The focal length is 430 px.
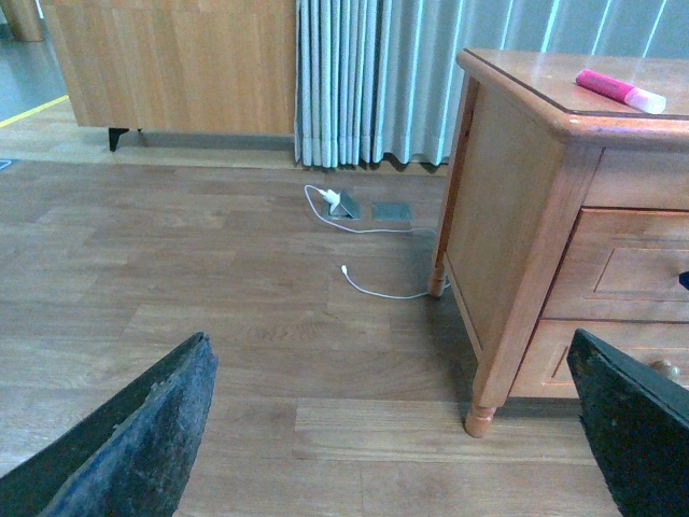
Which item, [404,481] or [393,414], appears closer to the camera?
[404,481]

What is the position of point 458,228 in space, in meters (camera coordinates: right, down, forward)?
(0.217, -0.068, 0.818)

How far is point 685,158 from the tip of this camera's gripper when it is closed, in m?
0.453

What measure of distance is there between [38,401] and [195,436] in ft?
2.673

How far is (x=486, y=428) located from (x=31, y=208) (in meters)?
1.354

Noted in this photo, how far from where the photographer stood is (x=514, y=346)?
0.551m

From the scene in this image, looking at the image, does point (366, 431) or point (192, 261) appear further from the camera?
point (192, 261)

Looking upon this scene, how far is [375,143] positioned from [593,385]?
5.087ft

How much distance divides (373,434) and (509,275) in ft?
1.130

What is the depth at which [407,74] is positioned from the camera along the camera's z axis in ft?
4.702

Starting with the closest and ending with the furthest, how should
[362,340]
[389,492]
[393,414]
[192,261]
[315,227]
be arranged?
[389,492] < [393,414] < [362,340] < [192,261] < [315,227]

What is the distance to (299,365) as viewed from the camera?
2.647 feet

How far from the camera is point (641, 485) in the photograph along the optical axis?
0.254ft

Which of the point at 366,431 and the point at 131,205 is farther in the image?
the point at 131,205

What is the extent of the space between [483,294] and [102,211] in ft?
3.707

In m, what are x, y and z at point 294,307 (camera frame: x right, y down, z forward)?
(-0.109, 0.094, 0.946)

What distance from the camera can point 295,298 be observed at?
38.19 inches

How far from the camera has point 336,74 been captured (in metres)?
1.404

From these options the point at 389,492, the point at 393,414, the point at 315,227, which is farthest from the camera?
the point at 315,227

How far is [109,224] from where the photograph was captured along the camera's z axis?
1.198 meters

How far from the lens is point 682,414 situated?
70 mm

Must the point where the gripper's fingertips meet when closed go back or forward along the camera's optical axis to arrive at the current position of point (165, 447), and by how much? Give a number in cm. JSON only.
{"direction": "back", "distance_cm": 2.4}

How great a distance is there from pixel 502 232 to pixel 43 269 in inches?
40.64

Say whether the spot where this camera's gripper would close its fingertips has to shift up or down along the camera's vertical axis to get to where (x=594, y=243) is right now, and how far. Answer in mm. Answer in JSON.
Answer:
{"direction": "up", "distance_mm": 44}

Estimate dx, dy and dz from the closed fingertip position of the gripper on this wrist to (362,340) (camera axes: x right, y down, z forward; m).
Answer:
(0.028, 0.132, 0.767)

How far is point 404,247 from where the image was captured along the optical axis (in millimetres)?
1174

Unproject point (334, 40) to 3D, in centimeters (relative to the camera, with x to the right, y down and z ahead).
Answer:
(-3.1, -70.5, 134.1)
